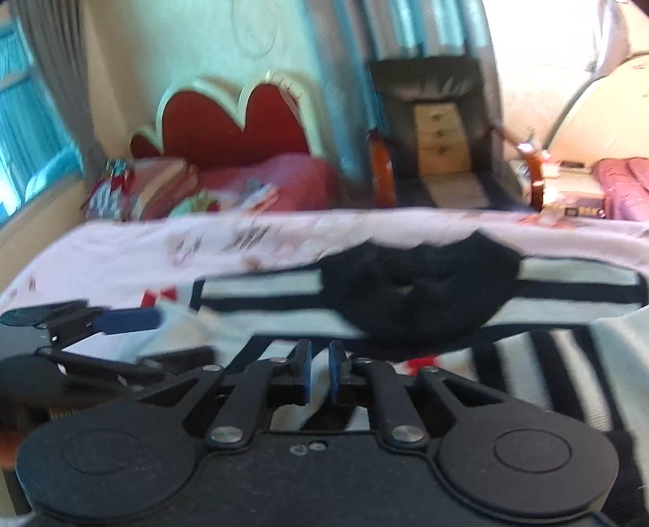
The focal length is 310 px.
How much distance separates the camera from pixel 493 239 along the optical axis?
22.7 cm

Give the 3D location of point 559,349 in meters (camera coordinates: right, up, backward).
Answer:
(0.138, -0.048, -0.136)

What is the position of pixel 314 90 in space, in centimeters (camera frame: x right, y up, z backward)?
(-4.7, 84.3, -132.8)

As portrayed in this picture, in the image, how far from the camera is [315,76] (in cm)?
128.6

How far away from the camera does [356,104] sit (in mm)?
1236

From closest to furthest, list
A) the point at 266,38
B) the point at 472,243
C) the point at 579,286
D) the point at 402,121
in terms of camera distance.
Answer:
1. the point at 579,286
2. the point at 472,243
3. the point at 402,121
4. the point at 266,38

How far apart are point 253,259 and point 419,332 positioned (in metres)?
0.180

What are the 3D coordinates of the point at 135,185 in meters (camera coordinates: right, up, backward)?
(-0.945, 0.403, -1.299)

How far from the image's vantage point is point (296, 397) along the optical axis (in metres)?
0.089

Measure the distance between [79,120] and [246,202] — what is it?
1508mm

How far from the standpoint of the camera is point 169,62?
1412 mm

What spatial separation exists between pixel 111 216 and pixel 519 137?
205.2cm

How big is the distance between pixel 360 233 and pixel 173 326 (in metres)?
0.186

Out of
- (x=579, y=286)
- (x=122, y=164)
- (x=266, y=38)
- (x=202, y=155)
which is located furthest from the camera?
(x=202, y=155)

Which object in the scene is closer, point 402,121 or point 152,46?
point 402,121

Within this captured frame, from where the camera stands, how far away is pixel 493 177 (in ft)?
3.399

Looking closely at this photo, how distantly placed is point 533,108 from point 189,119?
184.1cm

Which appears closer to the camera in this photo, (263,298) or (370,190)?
(263,298)

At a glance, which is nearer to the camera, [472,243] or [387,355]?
[387,355]

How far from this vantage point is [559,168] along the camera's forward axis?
1063mm

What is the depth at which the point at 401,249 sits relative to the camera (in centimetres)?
25.2

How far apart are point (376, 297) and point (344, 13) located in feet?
4.258

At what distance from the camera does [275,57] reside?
1267 mm
